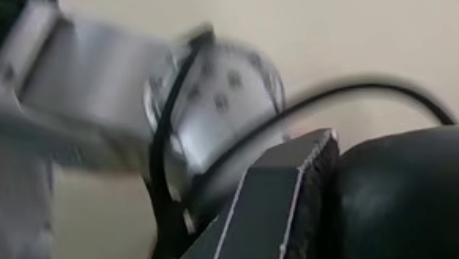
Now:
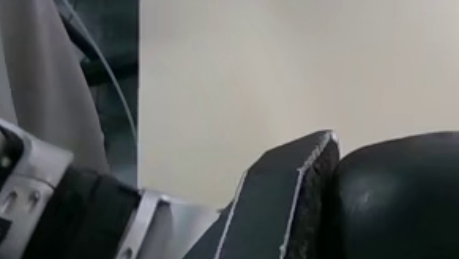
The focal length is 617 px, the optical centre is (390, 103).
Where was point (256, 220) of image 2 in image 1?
on the gripper
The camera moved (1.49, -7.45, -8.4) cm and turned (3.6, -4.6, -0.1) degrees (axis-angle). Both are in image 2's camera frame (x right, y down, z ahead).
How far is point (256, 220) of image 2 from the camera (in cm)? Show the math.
Same point in image 1: it moves with the camera, so can't triangulate
Depth by eye ≈ 7.0 cm
